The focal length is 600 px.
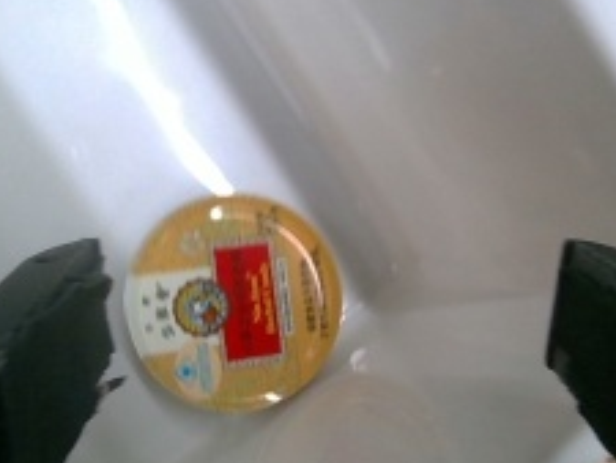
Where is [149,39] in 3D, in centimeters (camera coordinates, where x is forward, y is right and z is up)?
(20.7, -5.6, 6.7)

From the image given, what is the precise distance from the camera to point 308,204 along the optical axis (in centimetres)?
21.8

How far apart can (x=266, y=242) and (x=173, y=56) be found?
7.4cm

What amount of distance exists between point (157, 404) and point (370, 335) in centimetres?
7.8

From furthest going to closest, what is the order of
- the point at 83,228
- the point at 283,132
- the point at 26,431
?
1. the point at 283,132
2. the point at 83,228
3. the point at 26,431

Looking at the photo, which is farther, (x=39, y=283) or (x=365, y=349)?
(x=365, y=349)

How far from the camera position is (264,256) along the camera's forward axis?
20.2 cm

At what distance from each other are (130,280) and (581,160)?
0.14 m

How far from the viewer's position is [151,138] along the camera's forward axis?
0.674ft

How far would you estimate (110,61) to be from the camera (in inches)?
8.01

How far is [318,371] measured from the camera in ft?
0.68

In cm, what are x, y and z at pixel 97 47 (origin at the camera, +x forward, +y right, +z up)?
(20.2, -7.3, 6.3)

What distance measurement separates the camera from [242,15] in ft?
0.70

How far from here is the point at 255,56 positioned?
21.7cm

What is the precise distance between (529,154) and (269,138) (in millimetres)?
95

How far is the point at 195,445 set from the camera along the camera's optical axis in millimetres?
200

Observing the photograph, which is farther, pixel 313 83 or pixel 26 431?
pixel 313 83
